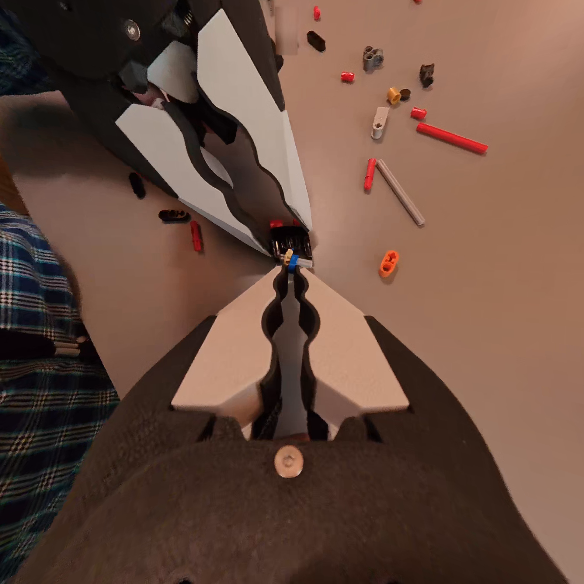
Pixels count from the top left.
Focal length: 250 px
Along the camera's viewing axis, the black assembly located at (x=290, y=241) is 6.3 inches out.
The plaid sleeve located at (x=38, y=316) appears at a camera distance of 5.8 inches.
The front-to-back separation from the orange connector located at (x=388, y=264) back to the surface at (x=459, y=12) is 2.0 inches.
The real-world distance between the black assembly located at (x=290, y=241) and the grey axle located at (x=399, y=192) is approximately 3.1 inches.
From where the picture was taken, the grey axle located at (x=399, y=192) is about 6.4 inches away.
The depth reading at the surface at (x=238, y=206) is 6.0 inches.
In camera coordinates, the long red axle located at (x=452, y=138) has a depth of 6.5 inches.
